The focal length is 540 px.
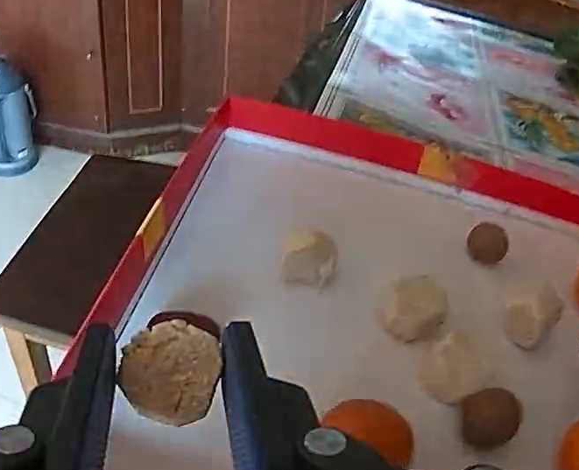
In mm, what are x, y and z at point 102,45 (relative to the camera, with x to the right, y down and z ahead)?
(-508, -533, 1377)

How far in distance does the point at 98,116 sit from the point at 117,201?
0.932 m

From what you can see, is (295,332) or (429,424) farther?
(295,332)

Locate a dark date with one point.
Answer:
[189,318]

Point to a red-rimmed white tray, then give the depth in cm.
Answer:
(504, 175), 31.5 cm

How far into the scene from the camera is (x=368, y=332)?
0.229 metres

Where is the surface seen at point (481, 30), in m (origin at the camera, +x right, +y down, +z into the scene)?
(0.272, -0.266, 0.663)

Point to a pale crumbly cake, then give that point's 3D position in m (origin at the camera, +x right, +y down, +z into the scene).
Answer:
[171,372], at (-0.024, 0.029, 0.109)

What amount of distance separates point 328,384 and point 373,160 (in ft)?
0.521

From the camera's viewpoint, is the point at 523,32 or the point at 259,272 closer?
the point at 259,272

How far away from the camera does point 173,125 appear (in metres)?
1.655

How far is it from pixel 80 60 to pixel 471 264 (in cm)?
142.4

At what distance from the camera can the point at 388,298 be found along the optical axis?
225 millimetres

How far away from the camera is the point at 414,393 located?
20.8 cm

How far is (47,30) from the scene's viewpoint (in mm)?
1367

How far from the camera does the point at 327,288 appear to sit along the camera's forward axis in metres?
0.244

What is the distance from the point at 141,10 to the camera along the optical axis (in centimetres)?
137.0

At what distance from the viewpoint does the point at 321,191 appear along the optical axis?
301 mm

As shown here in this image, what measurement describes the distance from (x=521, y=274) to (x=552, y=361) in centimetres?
6.1

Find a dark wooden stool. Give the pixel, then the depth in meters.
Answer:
(74,232), 0.648 meters

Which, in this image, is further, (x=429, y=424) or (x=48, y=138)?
(x=48, y=138)
